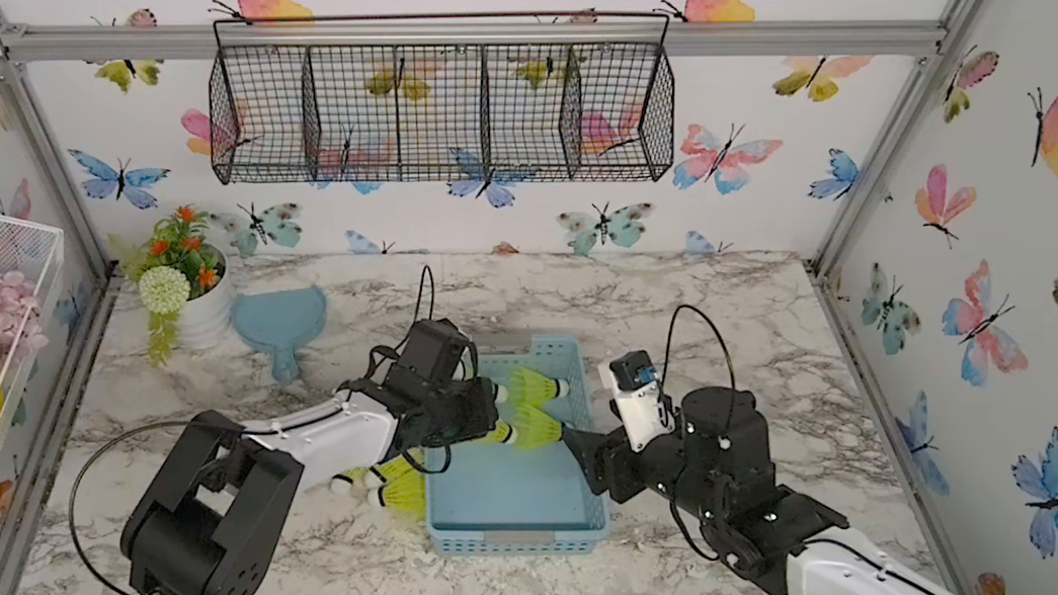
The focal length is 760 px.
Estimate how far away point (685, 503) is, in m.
0.69
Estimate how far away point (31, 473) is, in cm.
105.3
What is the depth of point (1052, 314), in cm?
80.6
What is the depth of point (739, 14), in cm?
95.5
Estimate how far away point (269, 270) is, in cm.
123.3
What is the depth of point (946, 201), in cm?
99.2
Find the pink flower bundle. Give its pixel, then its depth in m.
(7, 306), 0.705 m
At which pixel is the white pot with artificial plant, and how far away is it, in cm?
(179, 275), 101.5 cm
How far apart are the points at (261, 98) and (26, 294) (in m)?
0.42
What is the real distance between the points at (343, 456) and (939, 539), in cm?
82.0
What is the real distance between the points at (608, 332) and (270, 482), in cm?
74.1
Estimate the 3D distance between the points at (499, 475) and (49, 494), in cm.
58.5
